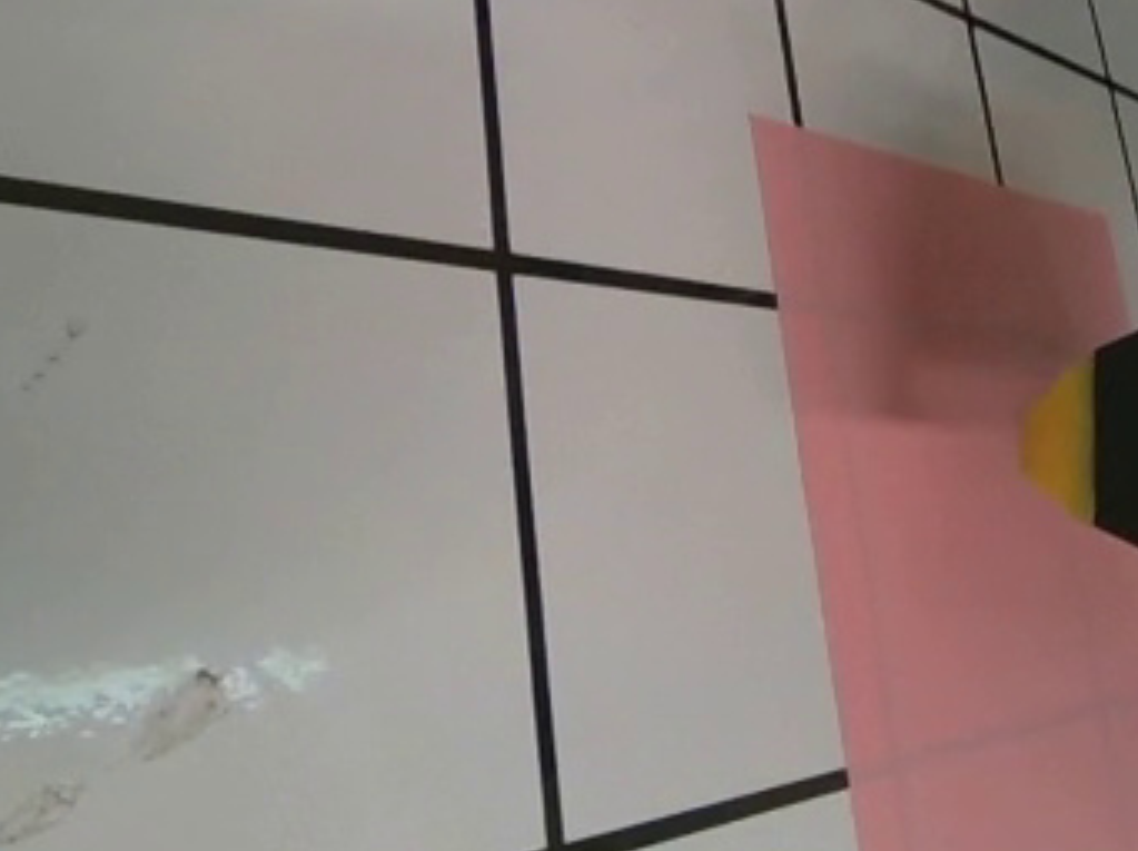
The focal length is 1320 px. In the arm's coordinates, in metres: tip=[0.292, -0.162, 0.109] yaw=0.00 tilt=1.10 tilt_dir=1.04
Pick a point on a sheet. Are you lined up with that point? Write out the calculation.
Sheet: pixel (986, 535)
Going straight down, the gripper lands at: (11, 761)
Offset right in the picture ≈ 0.235 m
Offset up in the picture ≈ 0.061 m
Picture right, in the arm's axes = (cos(yaw), sin(yaw)) = (cos(0.00), sin(0.00)) = (1.000, 0.000)
Picture up, in the arm's axes = (-sin(yaw), cos(yaw)) = (0.000, 1.000)
Move = offset right * picture right + offset up * picture up = 0.235 * (1.000, 0.000) + 0.061 * (0.000, 1.000) = (0.235, 0.061) m
Goal = tip + move = (0.292, -0.162) + (0.235, 0.061) = (0.527, -0.101) m
Length of the move = sqrt(0.235^2 + 0.061^2) = 0.243 m
Lined up (within 0.02 m)? 0.243 >= 0.02, so no
